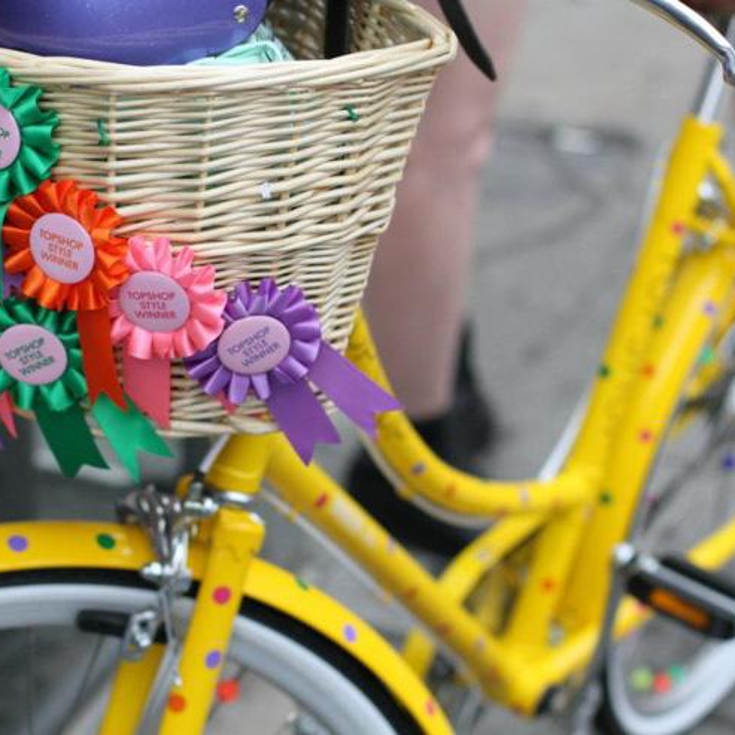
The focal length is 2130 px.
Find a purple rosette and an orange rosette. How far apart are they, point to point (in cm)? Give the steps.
Purple rosette: at (285, 366), depth ≈ 122.8 cm
Orange rosette: at (72, 267), depth ≈ 118.1 cm
Difference across the image ≈ 12.9 cm
Depth difference = 122.8 − 118.1 = 4.7 cm
Straight-line distance = √(difference across the image² + depth difference²) = √(12.9² + 4.7²) = 13.7 cm
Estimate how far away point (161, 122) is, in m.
1.148
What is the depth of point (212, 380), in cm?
121.8
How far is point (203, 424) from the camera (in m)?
1.253
